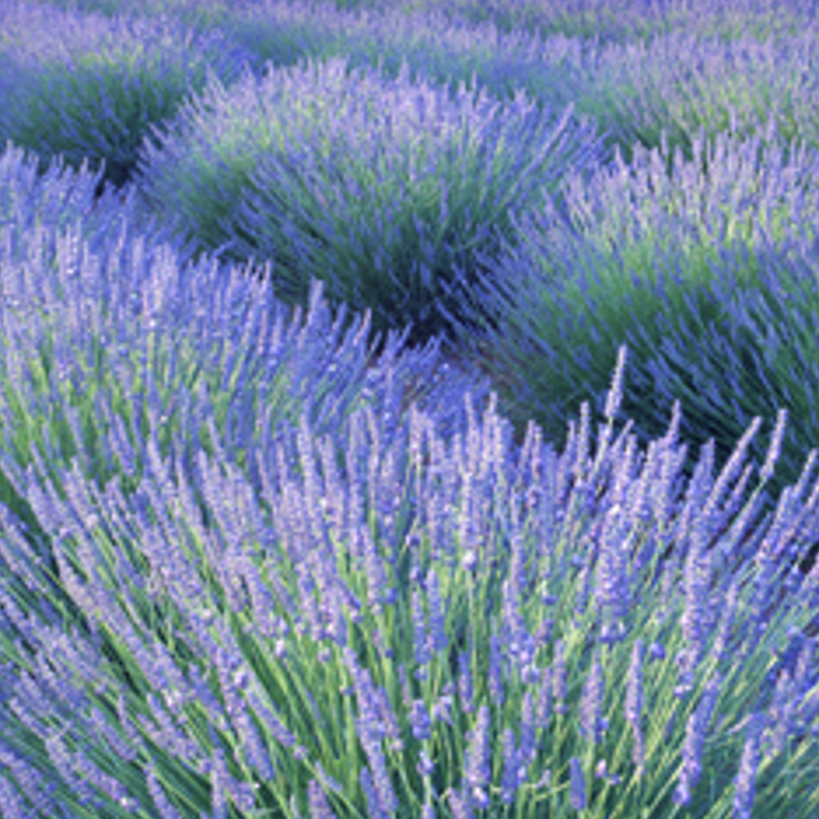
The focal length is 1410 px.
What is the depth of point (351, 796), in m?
1.31
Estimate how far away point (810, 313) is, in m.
2.20
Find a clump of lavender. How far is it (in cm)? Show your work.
Location: (362, 183)
Opposite edges: (138, 180), (600, 159)
Apparent span = sqrt((600 - 138)**2 + (180 - 159)**2) = 462 px
Actual span ~ 95.0 cm
Distance from the camera = focal length * actual span / apparent span = 1410 * 95.0 / 462 = 289.9 cm
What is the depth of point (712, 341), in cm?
227.0
